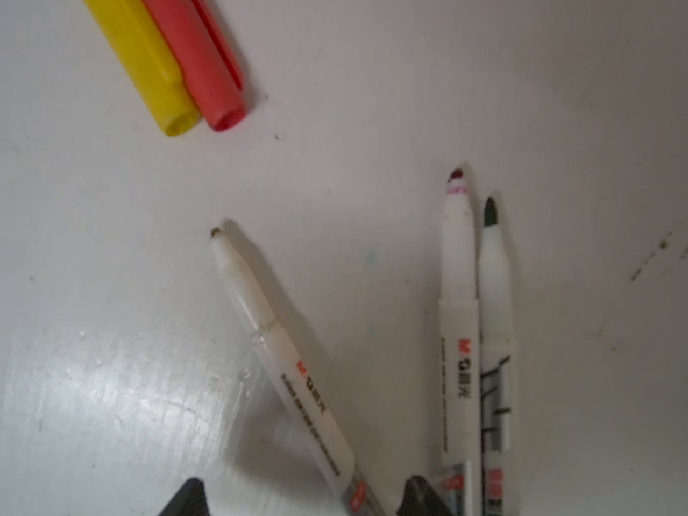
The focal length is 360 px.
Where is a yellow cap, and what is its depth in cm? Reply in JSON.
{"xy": [114, 2], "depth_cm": 8.5}
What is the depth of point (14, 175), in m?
0.098
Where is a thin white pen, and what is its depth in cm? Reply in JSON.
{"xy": [271, 343], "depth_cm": 9.7}
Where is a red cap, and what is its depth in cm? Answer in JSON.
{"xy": [175, 2], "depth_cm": 8.4}
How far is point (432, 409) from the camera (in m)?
0.107
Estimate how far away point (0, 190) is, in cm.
9.9
